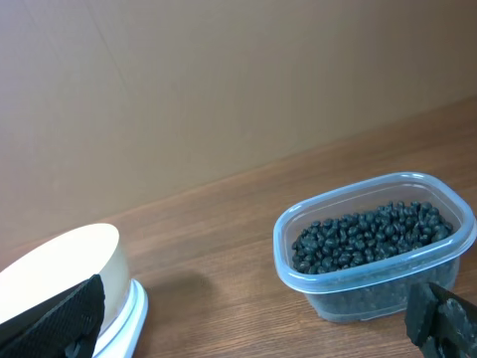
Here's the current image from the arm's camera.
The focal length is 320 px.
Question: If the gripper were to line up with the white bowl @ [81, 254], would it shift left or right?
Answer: left

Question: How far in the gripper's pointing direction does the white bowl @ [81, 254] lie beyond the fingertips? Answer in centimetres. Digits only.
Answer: 25.1

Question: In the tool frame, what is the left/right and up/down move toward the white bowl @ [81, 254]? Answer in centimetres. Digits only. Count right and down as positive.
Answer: [-22.6, 18.1]

